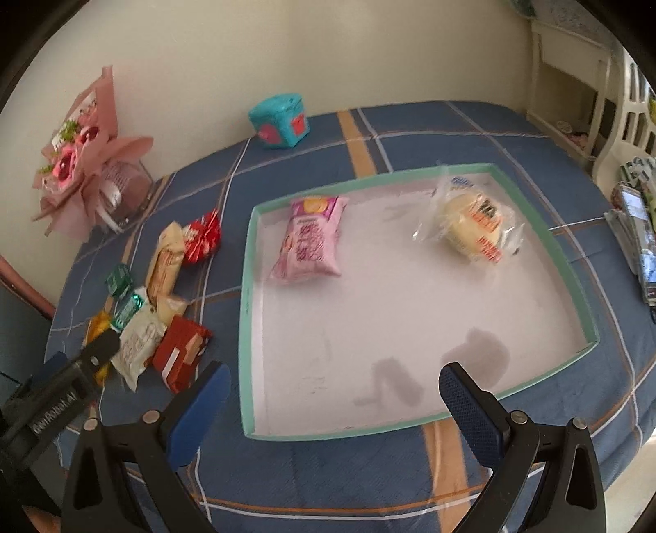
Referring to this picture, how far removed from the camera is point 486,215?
175 millimetres

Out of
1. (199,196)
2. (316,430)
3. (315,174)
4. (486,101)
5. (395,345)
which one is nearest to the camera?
(316,430)

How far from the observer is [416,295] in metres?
0.201

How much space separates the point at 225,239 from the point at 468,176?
0.996ft

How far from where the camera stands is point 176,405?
2.61 inches

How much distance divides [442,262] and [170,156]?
602 mm

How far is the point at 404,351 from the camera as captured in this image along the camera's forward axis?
181 millimetres

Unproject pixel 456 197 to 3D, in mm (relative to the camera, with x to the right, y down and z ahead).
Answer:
(107, -78, 188)

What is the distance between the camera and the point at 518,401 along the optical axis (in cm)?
13.9

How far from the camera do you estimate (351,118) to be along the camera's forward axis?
396mm

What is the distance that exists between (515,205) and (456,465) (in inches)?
10.10

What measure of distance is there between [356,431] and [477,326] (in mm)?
123

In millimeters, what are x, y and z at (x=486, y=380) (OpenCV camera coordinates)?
(116, 69, 155)

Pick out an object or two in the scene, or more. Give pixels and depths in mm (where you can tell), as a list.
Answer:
- clear-wrapped bun (472, 224)
- pink packet (310, 242): 205 mm

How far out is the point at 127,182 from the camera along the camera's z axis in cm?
31.2

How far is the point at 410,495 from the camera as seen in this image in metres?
0.125

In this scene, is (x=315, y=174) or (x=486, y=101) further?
(x=486, y=101)

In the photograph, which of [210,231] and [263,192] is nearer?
[210,231]
